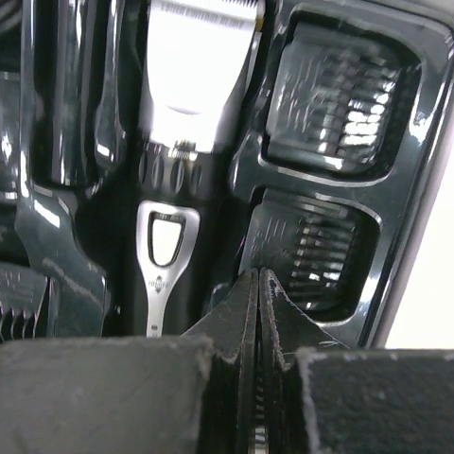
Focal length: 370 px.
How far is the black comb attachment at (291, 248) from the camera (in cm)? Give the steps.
Physical span ≈ 5.0 cm
Edges: (247, 235), (363, 270)
Span in pixels = √((363 - 247)² + (270 - 235)²) = 121 px
Distance from the camera = focal length × physical span / span in pixels = 370 × 5.0 / 121 = 15.3 cm
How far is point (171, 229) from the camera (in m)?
0.144
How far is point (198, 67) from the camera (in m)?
0.134
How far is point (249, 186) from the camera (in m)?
0.141
